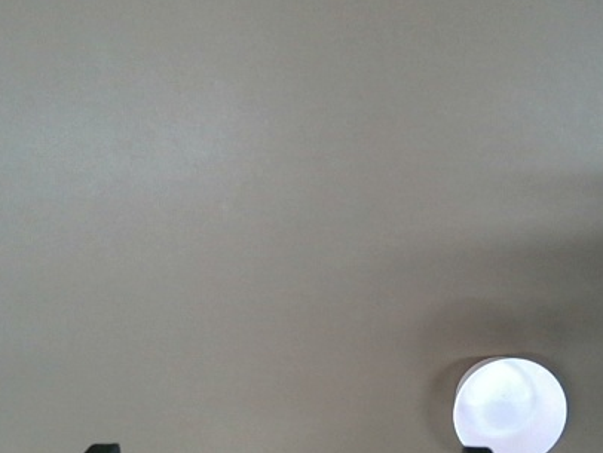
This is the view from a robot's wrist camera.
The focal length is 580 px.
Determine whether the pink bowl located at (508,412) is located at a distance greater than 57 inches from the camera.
no
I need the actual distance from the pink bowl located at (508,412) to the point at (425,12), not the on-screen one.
approx. 43.5 centimetres
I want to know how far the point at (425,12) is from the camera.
approx. 59.8 centimetres
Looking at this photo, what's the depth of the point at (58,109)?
approx. 62.7 centimetres
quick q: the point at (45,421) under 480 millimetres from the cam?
no
